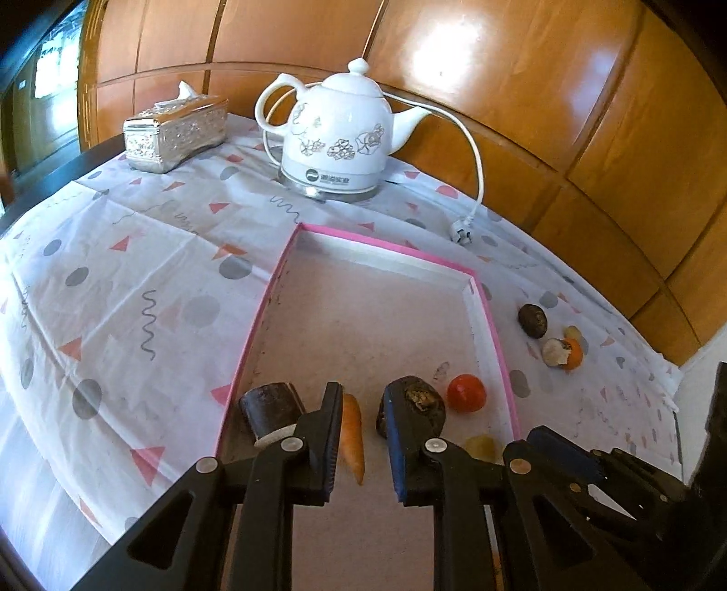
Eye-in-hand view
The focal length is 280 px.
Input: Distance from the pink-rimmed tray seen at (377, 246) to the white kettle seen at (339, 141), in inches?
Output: roughly 5.8 in
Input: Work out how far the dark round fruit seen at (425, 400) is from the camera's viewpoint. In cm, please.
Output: 16.3 cm.
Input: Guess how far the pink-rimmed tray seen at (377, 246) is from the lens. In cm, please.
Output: I'd estimate 25.9 cm.
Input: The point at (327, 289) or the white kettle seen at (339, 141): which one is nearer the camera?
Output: The point at (327, 289) is nearer.
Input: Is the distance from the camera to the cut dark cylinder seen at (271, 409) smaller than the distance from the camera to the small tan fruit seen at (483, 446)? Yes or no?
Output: Yes
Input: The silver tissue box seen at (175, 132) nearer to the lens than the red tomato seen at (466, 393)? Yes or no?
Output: No
